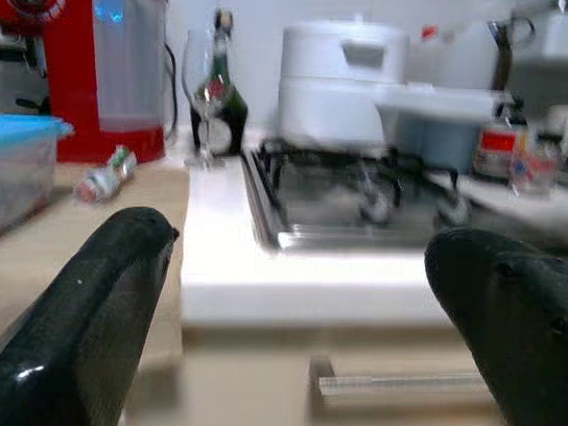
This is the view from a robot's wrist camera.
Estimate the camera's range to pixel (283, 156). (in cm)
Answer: about 60.1 centimetres
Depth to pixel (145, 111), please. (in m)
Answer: about 0.608 metres
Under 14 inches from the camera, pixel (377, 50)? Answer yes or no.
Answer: no
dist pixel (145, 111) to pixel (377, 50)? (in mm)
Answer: about 337 millimetres
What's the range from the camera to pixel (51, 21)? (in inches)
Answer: about 20.7 inches
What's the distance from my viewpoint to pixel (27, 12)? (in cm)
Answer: about 51.6 centimetres
